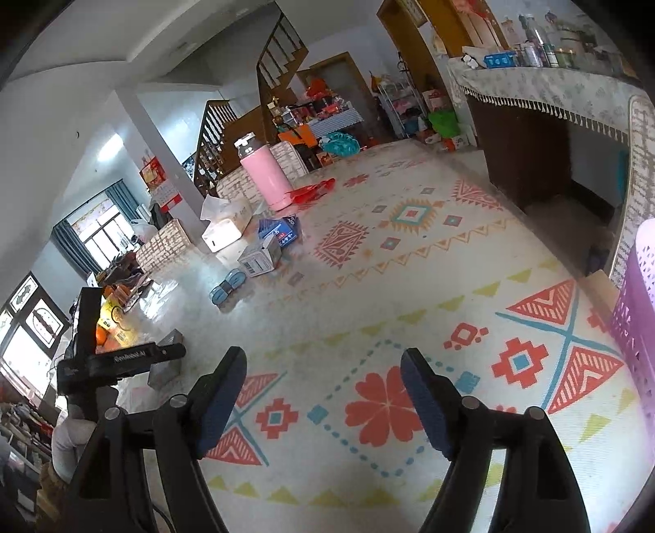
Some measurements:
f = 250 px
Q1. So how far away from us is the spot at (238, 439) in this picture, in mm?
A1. 162 mm.

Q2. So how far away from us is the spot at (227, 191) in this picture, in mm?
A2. 1020 mm.

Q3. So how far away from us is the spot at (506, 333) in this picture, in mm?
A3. 126 mm.

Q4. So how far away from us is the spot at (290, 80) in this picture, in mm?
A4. 3499 mm.

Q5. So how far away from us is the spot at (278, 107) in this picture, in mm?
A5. 2509 mm.

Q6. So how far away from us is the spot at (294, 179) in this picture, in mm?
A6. 958 mm.

